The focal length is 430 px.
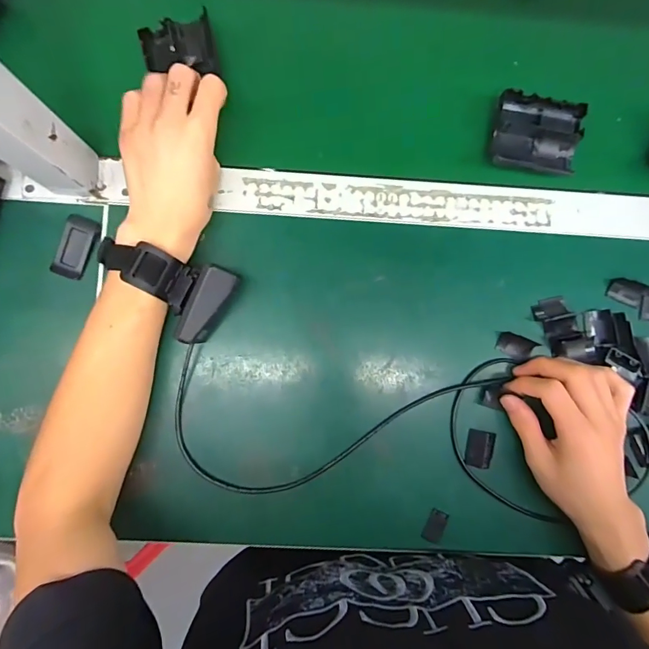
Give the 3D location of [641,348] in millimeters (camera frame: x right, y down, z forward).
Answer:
(289, 22, 390)

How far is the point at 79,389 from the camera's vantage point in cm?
32.0

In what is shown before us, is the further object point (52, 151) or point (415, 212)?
point (415, 212)

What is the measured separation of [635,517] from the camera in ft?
1.175

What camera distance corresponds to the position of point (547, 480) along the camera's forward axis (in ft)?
1.186

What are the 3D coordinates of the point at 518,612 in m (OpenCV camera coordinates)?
(0.131, 0.194, 0.289)

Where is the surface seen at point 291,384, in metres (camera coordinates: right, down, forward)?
(-0.030, 0.055, 0.388)

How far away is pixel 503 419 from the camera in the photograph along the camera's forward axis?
38.6cm

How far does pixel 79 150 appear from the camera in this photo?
0.353 metres

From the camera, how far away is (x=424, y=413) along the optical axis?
15.56 inches

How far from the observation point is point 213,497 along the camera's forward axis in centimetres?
38.0

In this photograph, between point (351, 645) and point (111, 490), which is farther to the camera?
point (111, 490)

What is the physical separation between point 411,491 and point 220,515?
0.173 meters

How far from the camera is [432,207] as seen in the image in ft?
1.320

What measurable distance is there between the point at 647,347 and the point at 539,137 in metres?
0.217

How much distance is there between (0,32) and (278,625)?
0.537m

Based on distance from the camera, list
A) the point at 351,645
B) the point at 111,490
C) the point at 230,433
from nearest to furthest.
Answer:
the point at 351,645 → the point at 111,490 → the point at 230,433

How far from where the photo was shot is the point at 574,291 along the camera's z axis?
16.40 inches

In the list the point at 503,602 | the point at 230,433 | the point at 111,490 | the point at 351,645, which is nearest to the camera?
the point at 351,645

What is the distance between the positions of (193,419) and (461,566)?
255mm

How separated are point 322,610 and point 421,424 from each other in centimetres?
17.3

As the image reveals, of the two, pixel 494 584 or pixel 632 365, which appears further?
pixel 632 365

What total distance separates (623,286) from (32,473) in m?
0.515
